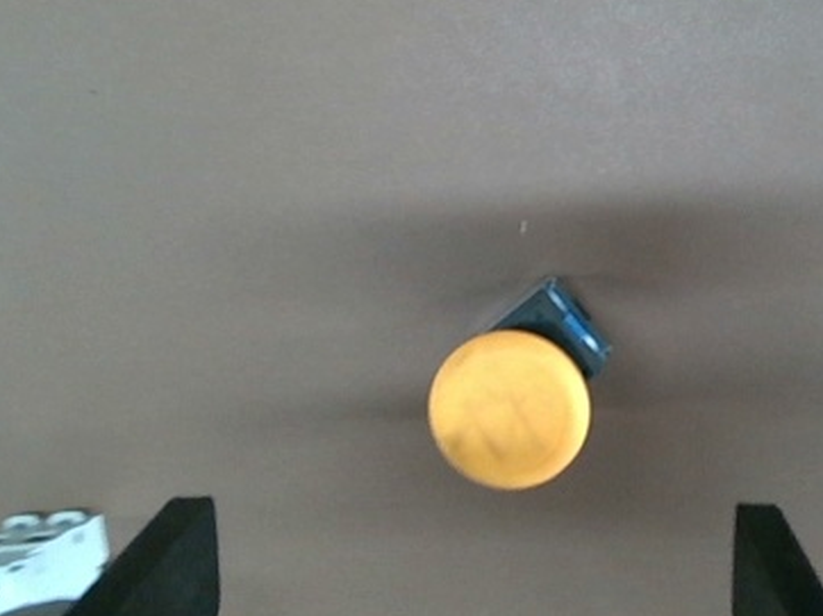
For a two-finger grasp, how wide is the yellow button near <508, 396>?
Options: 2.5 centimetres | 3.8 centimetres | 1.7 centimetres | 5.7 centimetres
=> 3.8 centimetres
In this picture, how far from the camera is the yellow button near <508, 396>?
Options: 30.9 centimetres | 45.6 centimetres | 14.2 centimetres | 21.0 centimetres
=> 21.0 centimetres
